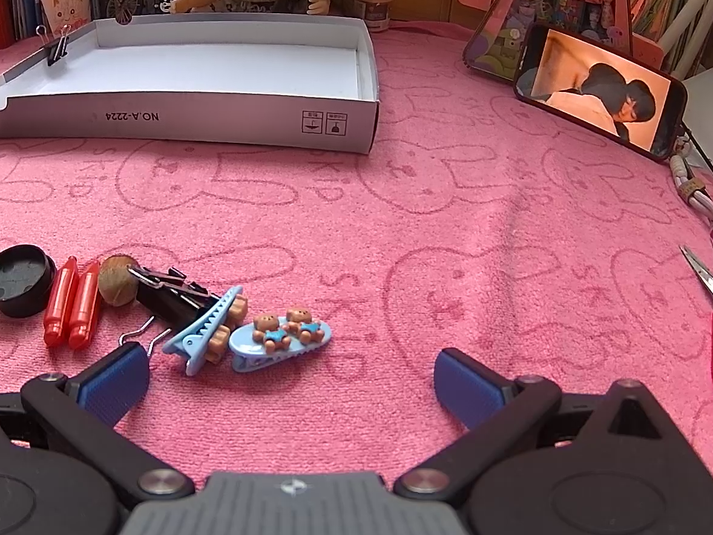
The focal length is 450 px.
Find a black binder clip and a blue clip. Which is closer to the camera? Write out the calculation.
Black binder clip: pixel (57, 47), depth ≈ 36.8 cm
Blue clip: pixel (195, 342), depth ≈ 14.7 cm
Depths: 14.7 < 36.8
Answer: blue clip
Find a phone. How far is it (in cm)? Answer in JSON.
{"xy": [568, 74], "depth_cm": 33.9}
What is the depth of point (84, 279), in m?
0.172
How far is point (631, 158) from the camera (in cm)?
30.7
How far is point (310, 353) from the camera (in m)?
0.164
